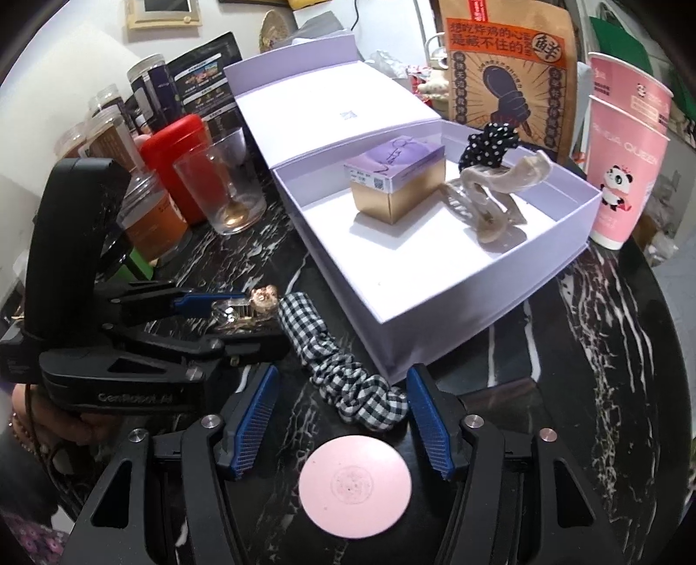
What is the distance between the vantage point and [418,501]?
0.322ft

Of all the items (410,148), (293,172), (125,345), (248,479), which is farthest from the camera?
(293,172)

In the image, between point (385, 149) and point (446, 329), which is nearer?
point (446, 329)

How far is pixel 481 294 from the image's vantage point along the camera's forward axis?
120 mm

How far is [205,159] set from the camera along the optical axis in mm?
211

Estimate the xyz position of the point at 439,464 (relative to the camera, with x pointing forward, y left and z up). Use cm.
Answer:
(7.2, -3.2, -5.6)

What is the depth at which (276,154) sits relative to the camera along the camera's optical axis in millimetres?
251

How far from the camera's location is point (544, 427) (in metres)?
0.101

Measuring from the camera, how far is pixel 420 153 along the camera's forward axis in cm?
20.3

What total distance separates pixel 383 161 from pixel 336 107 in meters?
0.150

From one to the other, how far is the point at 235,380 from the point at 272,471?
69 millimetres

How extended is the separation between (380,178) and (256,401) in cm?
17.4

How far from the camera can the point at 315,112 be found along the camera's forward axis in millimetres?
273

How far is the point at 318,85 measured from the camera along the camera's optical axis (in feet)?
0.971

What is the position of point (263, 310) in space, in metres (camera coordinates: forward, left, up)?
(0.161, 0.049, -0.008)

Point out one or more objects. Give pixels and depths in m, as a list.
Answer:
- dotted scrunchie (492, 144): 0.146 m

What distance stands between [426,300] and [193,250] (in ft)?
0.981

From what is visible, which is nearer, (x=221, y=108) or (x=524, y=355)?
(x=524, y=355)
